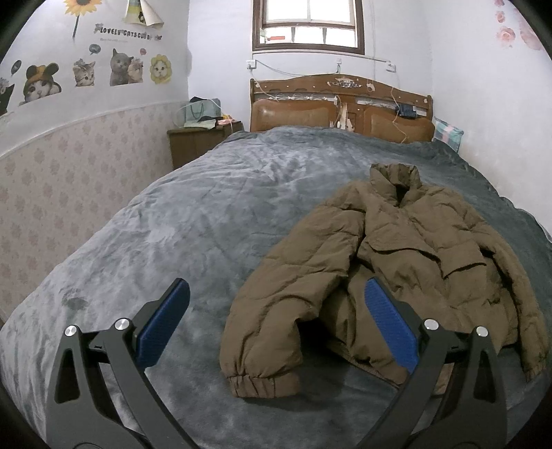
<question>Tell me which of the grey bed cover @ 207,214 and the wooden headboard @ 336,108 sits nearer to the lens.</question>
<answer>The grey bed cover</answer>
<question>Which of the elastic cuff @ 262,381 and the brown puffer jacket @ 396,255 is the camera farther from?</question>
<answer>The brown puffer jacket</answer>
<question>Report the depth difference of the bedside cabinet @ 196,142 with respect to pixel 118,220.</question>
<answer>~1314 mm</answer>
